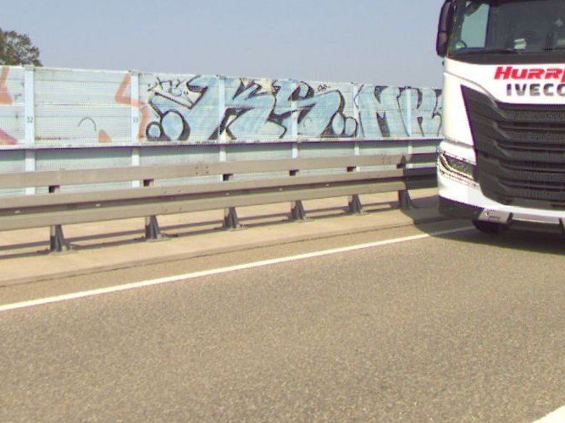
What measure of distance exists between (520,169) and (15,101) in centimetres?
631

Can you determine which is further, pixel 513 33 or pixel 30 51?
pixel 30 51

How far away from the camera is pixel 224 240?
30.7 feet

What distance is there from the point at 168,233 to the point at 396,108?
987cm

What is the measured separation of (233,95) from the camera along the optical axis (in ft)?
47.7

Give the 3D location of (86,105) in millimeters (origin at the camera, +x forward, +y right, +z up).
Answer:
(12023, -2847, 1468)

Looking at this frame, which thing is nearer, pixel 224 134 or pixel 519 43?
pixel 519 43

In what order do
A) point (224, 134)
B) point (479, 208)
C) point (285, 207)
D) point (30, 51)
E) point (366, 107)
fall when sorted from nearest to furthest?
point (479, 208), point (285, 207), point (224, 134), point (366, 107), point (30, 51)

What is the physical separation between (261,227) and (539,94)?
339 cm

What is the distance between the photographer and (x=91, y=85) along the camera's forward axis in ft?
39.5

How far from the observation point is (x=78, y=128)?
467 inches

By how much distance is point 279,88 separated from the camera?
1550 centimetres

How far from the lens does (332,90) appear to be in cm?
1678

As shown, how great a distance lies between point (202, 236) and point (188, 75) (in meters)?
4.73

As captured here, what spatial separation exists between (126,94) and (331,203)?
3621mm

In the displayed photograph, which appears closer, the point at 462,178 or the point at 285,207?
the point at 462,178

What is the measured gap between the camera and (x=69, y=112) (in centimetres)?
1177

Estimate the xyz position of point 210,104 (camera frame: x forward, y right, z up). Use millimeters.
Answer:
(14127, -1202, 1717)

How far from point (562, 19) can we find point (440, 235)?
3.46 metres

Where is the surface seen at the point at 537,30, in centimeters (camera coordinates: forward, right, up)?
(1133, 314, 224)

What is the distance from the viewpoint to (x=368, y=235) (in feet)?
34.7

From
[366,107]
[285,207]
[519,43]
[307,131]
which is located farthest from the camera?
[366,107]

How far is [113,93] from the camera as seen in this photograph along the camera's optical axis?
12.4 m
